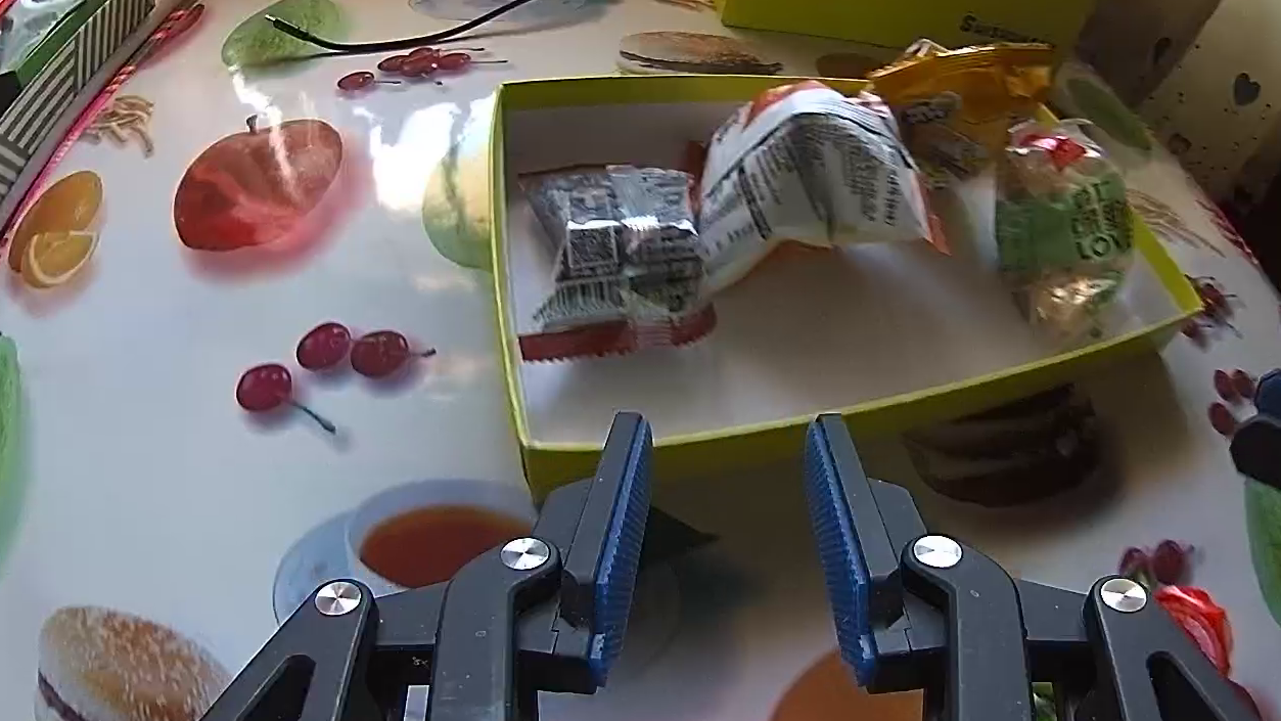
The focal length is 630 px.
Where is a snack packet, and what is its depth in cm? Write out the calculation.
Location: (815, 167)
Edges: (793, 84), (822, 245)
Size in the image = sqrt((822 - 793)^2 + (245 - 84)^2) = 164 px
Real size: about 5.3 cm
Depth = focal length * real size / size in the image = 630 * 5.3 / 164 = 20.4 cm
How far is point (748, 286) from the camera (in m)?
0.218
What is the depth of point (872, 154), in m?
0.181
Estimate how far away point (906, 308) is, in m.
0.228
